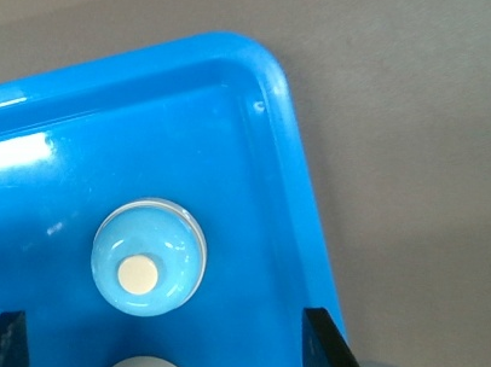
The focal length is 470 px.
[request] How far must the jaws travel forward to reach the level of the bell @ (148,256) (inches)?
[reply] 2.7 in
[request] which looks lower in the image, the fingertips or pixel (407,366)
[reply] pixel (407,366)
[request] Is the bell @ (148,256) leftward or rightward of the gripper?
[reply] left
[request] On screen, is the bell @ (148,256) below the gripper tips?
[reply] no
